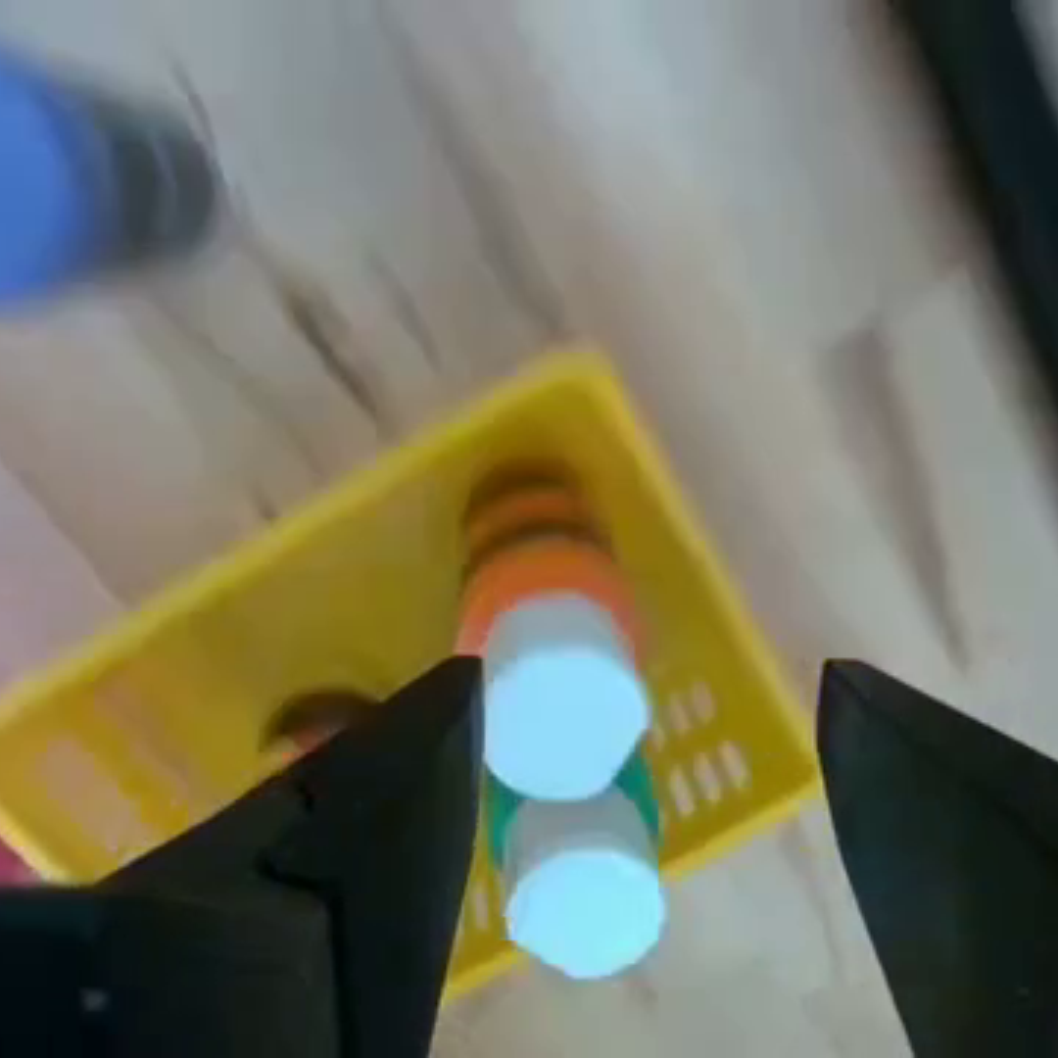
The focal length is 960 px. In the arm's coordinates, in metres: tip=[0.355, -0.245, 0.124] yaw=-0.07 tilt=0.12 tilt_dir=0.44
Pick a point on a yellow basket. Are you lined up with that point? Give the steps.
Yellow basket: at (116, 747)
Where the gripper would land: (574, 496)
Error right in the picture: about -0.105 m
Error up in the picture: about -0.062 m
Picture right, in the arm's axes = (cos(yaw), sin(yaw)) = (cos(-0.07), sin(-0.07)) = (0.998, -0.070)
Picture up, in the arm's axes = (-sin(yaw), cos(yaw)) = (0.070, 0.998)
Move = error right * picture right + error up * picture up = -0.105 * (0.998, -0.070) + (-0.062) * (0.070, 0.998) = (-0.109, -0.055) m
New position = tip + move = (0.355, -0.245) + (-0.109, -0.055) = (0.246, -0.300) m
Distance to move = sqrt((-0.109)^2 + (-0.055)^2) = 0.122 m
Lined up (within 0.02 m)? 0.122 >= 0.02, so no
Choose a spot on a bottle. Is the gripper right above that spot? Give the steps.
Bottle: at (548, 606)
Where the gripper would land: (574, 496)
Error right in the picture: about -0.010 m
Error up in the picture: about -0.006 m
Picture right, in the arm's axes = (cos(yaw), sin(yaw)) = (cos(-0.07), sin(-0.07)) = (0.998, -0.070)
Picture up, in the arm's axes = (-sin(yaw), cos(yaw)) = (0.070, 0.998)
Move = error right * picture right + error up * picture up = -0.010 * (0.998, -0.070) + (-0.006) * (0.070, 0.998) = (-0.010, -0.005) m
New position = tip + move = (0.355, -0.245) + (-0.010, -0.005) = (0.345, -0.250) m
Distance to move = sqrt((-0.010)^2 + (-0.005)^2) = 0.011 m
Lined up (within 0.02 m)? 0.011 < 0.02, so yes
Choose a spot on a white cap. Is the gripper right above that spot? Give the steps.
White cap: at (568, 695)
Where the gripper would land: (574, 496)
Error right in the picture: about -0.007 m
Error up in the picture: about -0.015 m
Picture right, in the arm's axes = (cos(yaw), sin(yaw)) = (cos(-0.07), sin(-0.07)) = (0.998, -0.070)
Picture up, in the arm's axes = (-sin(yaw), cos(yaw)) = (0.070, 0.998)
Move = error right * picture right + error up * picture up = -0.007 * (0.998, -0.070) + (-0.015) * (0.070, 0.998) = (-0.008, -0.014) m
New position = tip + move = (0.355, -0.245) + (-0.008, -0.014) = (0.347, -0.259) m
Distance to move = sqrt((-0.008)^2 + (-0.014)^2) = 0.016 m
Lined up (within 0.02 m)? 0.016 < 0.02, so yes
